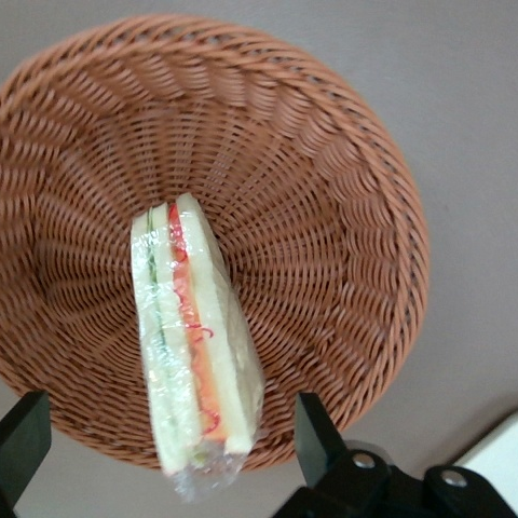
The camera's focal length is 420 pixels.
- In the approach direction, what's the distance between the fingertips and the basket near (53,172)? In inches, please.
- 5.3 in.
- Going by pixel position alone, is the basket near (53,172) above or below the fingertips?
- In the image, the basket near (53,172) is above the fingertips.
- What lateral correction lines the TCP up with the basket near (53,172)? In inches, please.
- Close to 3.6 in left.
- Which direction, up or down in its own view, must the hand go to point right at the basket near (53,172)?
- I'd say up.
